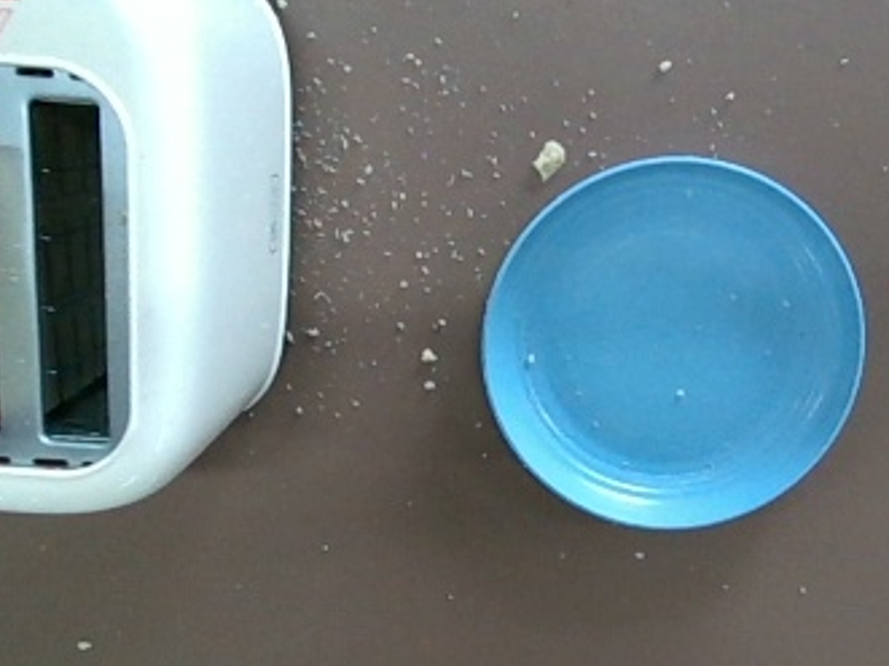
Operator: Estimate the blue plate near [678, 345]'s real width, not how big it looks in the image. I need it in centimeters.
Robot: 19.9 centimeters
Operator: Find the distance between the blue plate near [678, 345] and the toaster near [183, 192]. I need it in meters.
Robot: 0.271 meters
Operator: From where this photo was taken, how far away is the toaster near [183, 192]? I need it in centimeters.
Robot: 37.9 centimeters
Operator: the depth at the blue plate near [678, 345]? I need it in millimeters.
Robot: 554 millimeters
